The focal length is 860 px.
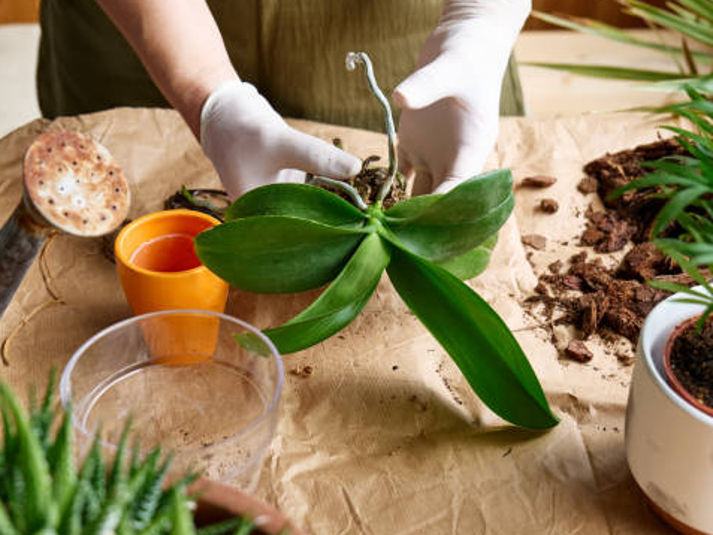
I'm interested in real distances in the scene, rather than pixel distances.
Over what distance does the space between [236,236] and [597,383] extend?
1.22 ft

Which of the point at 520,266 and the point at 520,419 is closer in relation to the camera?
the point at 520,419

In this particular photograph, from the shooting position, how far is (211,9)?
46.0 inches

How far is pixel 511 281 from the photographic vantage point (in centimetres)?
95

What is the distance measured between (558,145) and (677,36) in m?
1.39

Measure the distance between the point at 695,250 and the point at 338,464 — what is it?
0.37 metres

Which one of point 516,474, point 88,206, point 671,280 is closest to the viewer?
point 88,206

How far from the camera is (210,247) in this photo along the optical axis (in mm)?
762

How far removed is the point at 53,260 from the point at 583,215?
620 mm

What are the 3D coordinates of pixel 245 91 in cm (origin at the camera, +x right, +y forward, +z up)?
(-13, 99, 20)

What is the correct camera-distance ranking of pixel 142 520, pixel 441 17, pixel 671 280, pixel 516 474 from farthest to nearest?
pixel 441 17 > pixel 671 280 > pixel 516 474 > pixel 142 520

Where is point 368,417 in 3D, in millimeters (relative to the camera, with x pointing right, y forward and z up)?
(11, 798, -139)

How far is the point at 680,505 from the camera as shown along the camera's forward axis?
0.65 metres

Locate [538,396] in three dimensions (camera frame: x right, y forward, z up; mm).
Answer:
(160, 750, -113)

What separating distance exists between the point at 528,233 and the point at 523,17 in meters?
0.30

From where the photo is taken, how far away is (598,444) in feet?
2.52

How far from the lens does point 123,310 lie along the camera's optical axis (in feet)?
3.01

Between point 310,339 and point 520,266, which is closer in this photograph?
point 310,339

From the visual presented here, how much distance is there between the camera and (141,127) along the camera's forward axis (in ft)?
3.68

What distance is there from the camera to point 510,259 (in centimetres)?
97

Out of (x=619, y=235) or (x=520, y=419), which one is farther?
(x=619, y=235)

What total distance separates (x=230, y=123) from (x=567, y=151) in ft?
1.46

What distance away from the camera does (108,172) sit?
1.96ft
